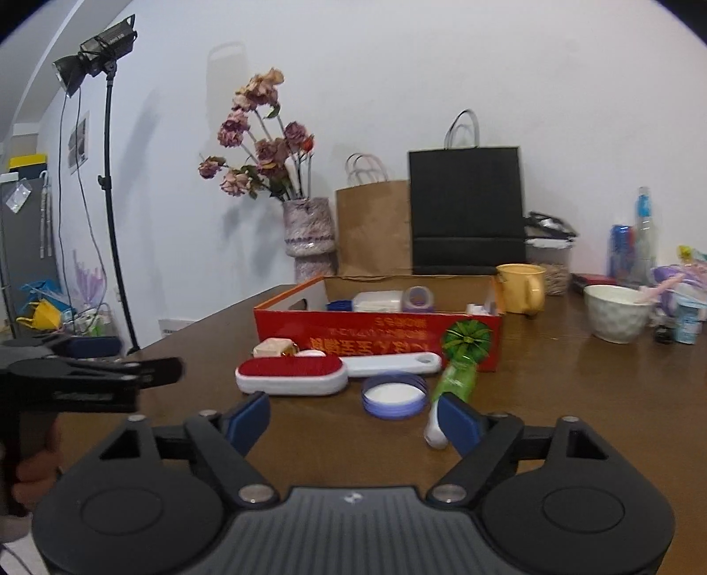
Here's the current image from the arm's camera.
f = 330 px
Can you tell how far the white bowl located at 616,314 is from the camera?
0.354 m
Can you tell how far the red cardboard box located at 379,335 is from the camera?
0.392 m
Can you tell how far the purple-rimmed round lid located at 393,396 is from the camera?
0.322 m
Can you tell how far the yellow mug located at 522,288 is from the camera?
0.524 m
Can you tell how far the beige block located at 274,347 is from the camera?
0.411 m
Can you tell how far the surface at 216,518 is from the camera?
0.046 m
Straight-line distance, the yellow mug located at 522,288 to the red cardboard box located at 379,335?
0.304 m
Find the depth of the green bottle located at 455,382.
0.293 m
